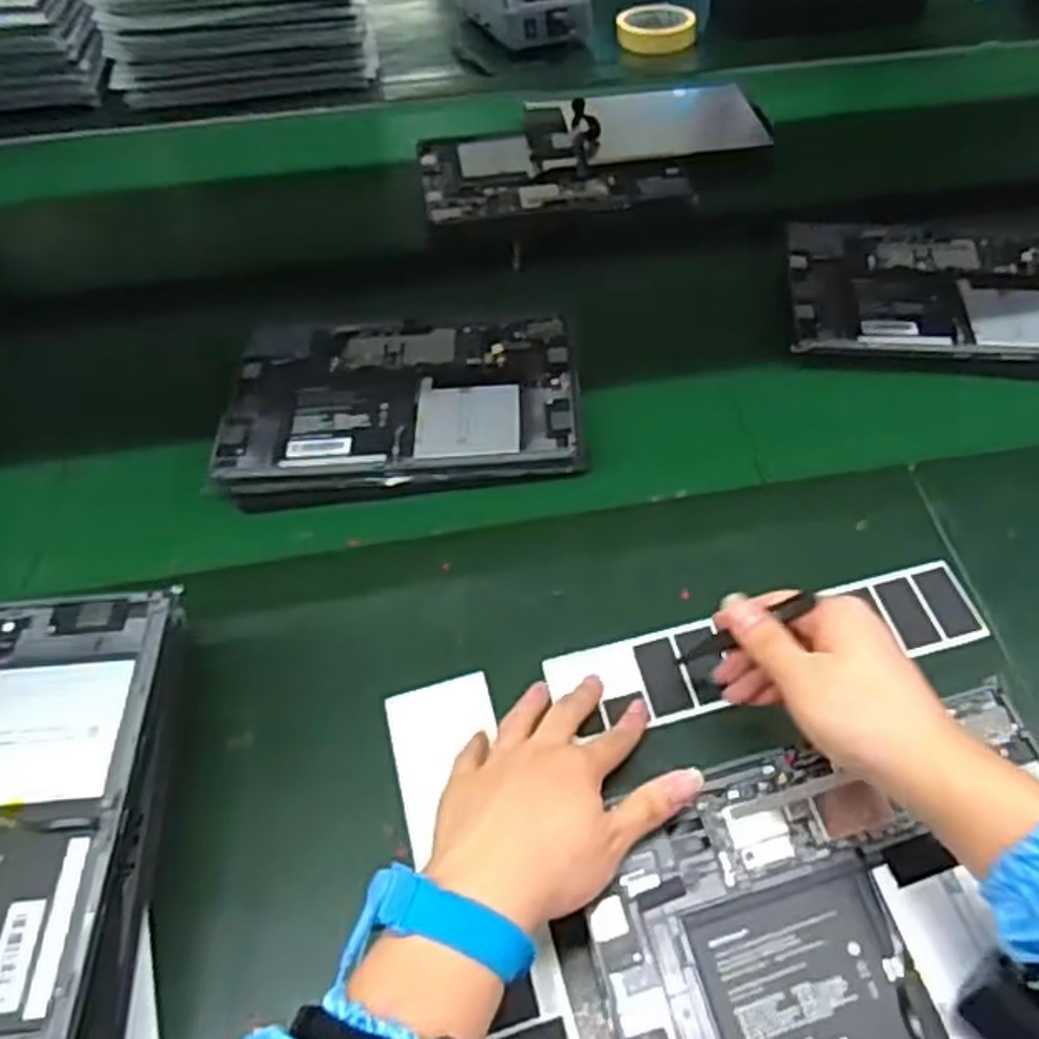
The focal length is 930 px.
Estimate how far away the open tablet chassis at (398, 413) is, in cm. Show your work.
Endpoints: (217, 425), (578, 388)
Physical size ≈ 27.0 cm
Apparent size = √((578 − 217)² + (425 − 388)²) = 363 px
Distance = focal length × physical size / apparent size = 930 × 27.0 / 363 = 69.2 cm
